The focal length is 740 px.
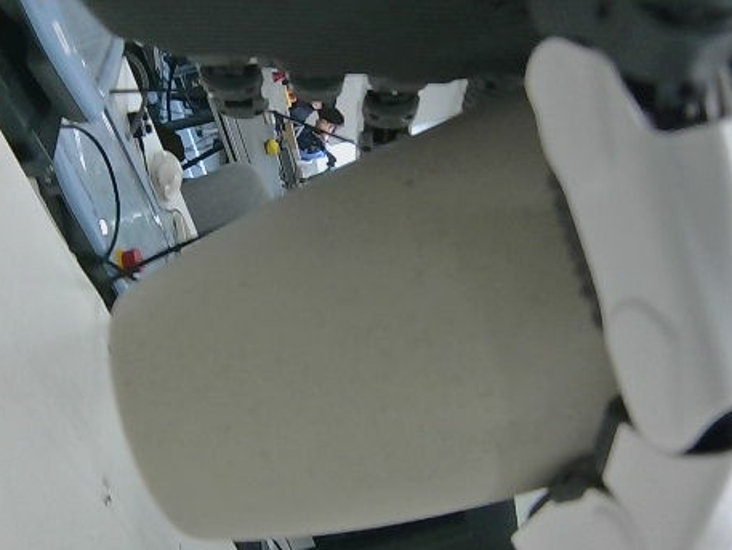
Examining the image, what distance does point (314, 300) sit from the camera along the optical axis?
0.110 m

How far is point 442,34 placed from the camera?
0.086m

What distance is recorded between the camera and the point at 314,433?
4.35 inches

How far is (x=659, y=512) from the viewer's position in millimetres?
90

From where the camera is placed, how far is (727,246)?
2.86 inches

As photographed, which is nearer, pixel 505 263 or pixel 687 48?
pixel 687 48

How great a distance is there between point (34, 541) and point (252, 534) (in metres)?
0.314

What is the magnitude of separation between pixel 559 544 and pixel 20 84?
55.3cm

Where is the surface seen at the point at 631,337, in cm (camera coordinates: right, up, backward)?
(2.8, -0.7, -8.0)

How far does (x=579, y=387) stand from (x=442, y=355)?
19mm

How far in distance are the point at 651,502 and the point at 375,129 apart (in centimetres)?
10.1

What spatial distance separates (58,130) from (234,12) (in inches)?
22.65

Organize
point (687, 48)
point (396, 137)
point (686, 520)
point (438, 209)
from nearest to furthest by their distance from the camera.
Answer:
point (687, 48)
point (686, 520)
point (438, 209)
point (396, 137)

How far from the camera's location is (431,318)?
10.4cm

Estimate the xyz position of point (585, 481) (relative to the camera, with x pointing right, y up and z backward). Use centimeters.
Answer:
(3.0, -2.9, -10.5)

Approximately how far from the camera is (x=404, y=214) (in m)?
0.109

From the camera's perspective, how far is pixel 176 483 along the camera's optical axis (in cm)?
12.0

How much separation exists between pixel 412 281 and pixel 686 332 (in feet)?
0.130

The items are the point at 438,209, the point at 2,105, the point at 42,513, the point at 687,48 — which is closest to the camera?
the point at 687,48

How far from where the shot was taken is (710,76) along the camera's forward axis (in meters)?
0.070

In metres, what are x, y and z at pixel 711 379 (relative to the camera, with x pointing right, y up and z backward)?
(0.034, -0.010, -0.075)

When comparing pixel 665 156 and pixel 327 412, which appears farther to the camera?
pixel 327 412
